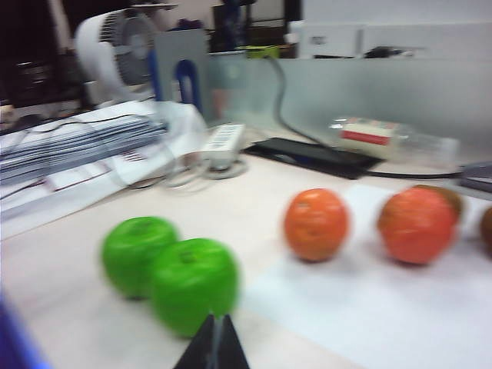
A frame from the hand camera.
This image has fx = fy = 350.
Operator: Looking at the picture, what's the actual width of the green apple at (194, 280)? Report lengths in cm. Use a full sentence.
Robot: From the image, the width of the green apple at (194, 280) is estimated at 7.5 cm.
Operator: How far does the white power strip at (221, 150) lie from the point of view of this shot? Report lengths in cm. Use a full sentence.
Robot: The distance between the lens and the white power strip at (221, 150) is 62.0 cm.
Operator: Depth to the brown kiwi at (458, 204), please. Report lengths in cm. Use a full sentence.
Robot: Along the camera's viewing axis, the brown kiwi at (458, 204) is 39.3 cm out.
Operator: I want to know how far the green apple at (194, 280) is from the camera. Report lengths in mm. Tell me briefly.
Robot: The depth of the green apple at (194, 280) is 275 mm.
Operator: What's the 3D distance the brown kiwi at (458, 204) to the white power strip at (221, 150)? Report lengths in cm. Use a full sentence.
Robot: The distance from the brown kiwi at (458, 204) to the white power strip at (221, 150) is 37.3 cm.
